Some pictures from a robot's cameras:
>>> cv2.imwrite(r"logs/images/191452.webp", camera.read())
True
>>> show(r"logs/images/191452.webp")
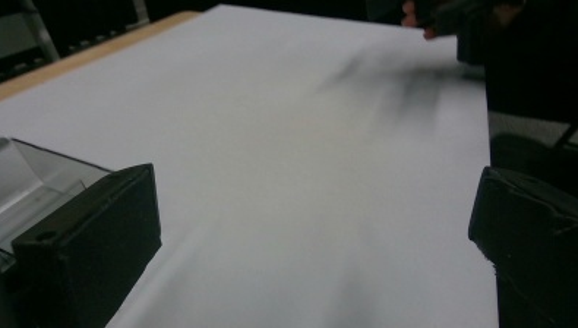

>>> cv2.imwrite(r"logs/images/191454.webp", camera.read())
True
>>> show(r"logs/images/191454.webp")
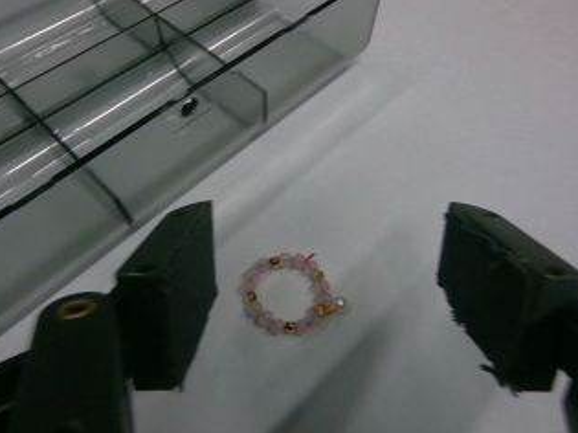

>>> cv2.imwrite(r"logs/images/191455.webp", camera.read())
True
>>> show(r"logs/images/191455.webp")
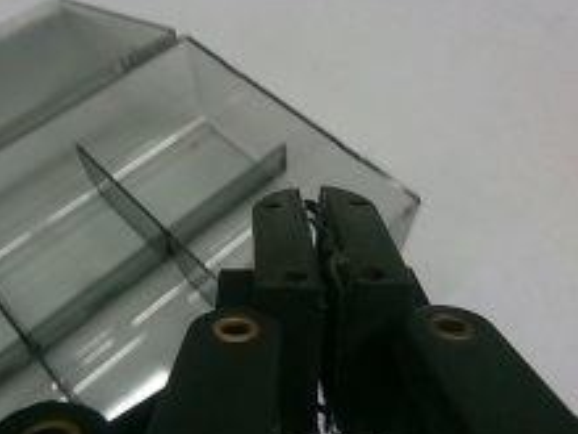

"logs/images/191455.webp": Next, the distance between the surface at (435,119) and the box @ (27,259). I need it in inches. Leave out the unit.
7.5
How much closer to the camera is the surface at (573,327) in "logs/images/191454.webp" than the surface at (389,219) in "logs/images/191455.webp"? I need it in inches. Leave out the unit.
5.4
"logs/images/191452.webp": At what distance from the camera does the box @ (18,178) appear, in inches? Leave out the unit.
9.3
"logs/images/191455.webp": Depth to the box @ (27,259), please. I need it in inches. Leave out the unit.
8.7
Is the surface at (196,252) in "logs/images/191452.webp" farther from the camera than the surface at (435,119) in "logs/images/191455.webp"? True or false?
false
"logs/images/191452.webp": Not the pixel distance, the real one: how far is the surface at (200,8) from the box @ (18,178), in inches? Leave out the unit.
40.9
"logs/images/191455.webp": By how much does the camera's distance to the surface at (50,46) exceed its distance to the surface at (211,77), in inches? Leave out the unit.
2.3
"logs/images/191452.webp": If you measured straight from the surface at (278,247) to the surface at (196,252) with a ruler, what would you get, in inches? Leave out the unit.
2.1
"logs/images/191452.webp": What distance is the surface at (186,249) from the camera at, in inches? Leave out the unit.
8.2
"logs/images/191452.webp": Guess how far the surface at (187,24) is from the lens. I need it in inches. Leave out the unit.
22.5
